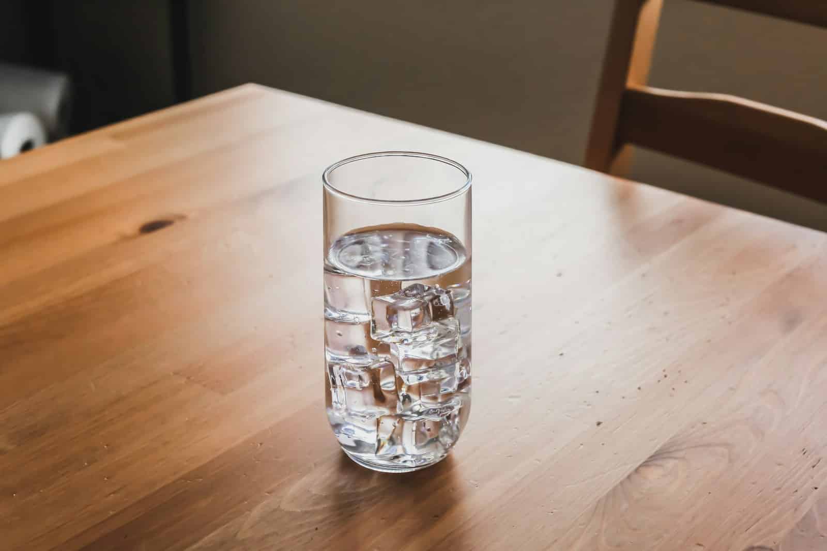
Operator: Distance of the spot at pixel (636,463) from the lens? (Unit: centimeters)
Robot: 69.9
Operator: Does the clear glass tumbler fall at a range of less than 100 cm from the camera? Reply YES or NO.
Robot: YES
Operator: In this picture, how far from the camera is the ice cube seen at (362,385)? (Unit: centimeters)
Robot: 66.1
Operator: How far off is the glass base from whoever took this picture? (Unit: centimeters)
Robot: 67.8
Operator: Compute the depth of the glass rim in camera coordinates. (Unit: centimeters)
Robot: 64.0
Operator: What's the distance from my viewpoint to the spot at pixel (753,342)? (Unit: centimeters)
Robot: 80.9
